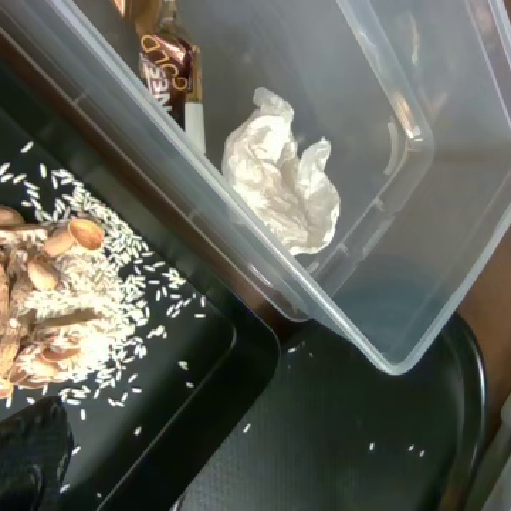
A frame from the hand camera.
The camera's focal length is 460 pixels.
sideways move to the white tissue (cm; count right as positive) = -0.8
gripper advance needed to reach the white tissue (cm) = 17.4
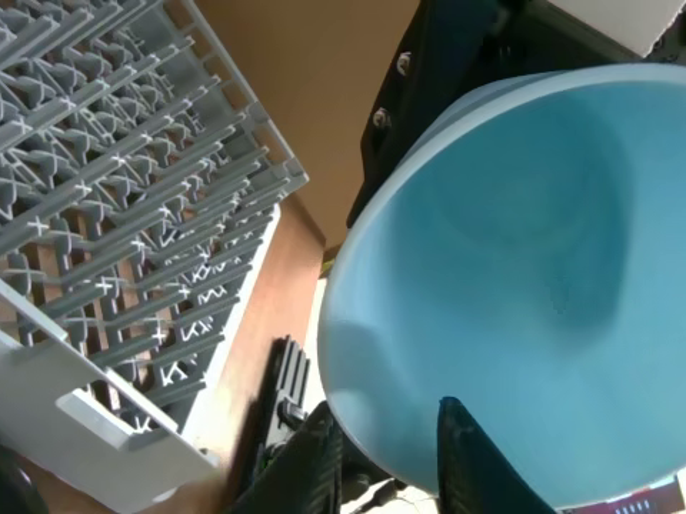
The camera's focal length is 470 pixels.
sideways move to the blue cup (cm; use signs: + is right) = 6.0
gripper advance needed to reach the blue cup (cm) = 5.3
